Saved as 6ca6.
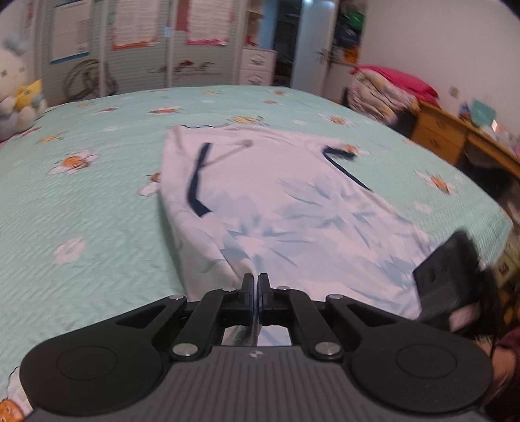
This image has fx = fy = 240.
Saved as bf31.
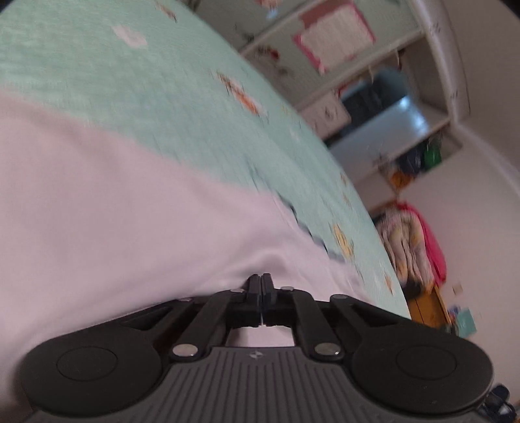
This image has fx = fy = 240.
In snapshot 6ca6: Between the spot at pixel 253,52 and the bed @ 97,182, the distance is 238.7 cm.
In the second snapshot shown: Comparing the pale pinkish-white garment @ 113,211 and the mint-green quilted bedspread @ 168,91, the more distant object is the mint-green quilted bedspread.
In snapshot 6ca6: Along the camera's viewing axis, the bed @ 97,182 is 41.0 cm out.
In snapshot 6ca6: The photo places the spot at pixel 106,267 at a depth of 26.1 cm.
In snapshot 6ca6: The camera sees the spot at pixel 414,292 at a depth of 27.4 cm.
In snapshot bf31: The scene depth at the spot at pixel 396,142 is 230.9 cm.
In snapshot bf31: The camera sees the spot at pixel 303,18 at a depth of 133.6 cm.
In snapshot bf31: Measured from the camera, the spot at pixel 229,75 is 40.8 cm away.
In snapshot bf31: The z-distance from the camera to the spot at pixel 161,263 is 8.9 cm.
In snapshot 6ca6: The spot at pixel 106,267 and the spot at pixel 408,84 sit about 210.2 cm from each other.
